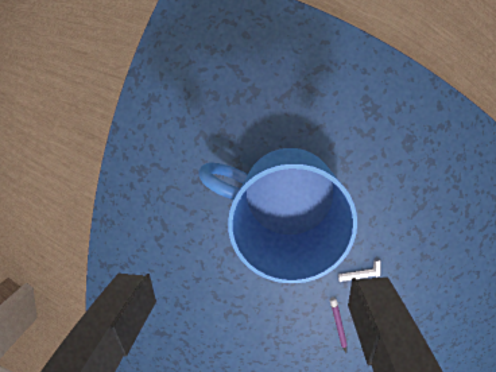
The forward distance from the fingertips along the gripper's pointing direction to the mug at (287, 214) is 18.5cm.
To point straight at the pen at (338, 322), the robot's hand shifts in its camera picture down.
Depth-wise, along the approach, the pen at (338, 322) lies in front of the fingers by 17.9cm.
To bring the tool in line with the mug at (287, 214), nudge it right.
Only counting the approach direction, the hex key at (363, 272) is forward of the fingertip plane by 18.1cm.
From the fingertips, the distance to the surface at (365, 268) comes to 24.3cm.
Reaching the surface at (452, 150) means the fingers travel 19.8cm right, 3.0cm up and 18.7cm forward.
